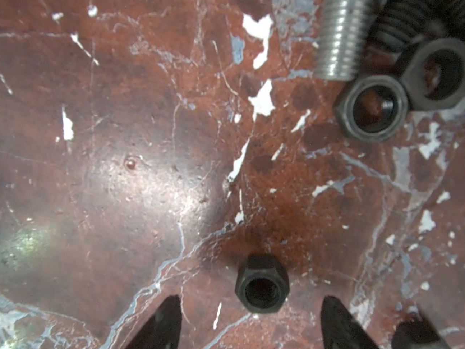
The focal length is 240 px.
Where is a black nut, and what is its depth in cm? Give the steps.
Pixel: (262, 287)
Edge pixels: (236, 283), (289, 283)
Size in pixels = 289 - 236 = 53 px
True size ≈ 2.2 cm
Distance = focal length * true size / size in pixels = 240 * 2.2 / 53 = 10.0 cm
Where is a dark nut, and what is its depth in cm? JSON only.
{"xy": [370, 121], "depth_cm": 9.2}
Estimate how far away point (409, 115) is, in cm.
9.1
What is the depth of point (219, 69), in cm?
9.3
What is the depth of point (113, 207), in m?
0.111
